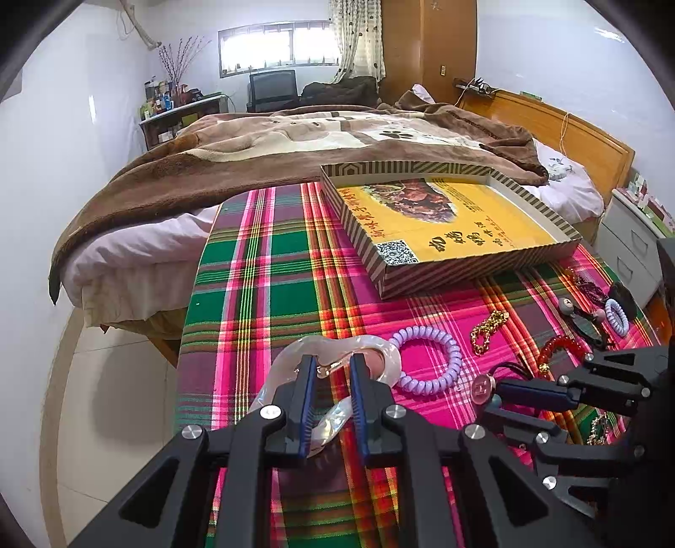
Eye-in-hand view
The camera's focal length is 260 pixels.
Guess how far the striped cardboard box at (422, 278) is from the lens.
~0.194 m
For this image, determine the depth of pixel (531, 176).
~0.660 m
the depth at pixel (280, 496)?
~0.105 m
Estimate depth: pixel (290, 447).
~0.069 m
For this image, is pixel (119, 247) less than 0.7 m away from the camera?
yes
